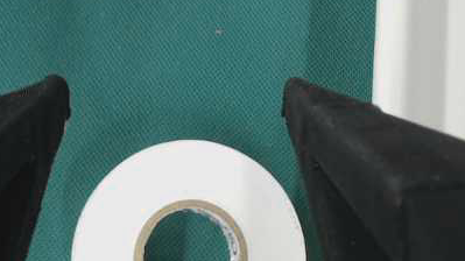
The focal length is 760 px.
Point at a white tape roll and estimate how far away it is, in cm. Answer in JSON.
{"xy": [201, 176], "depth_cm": 24.8}
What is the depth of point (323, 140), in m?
0.127
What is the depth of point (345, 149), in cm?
11.5
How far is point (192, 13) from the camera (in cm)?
28.0
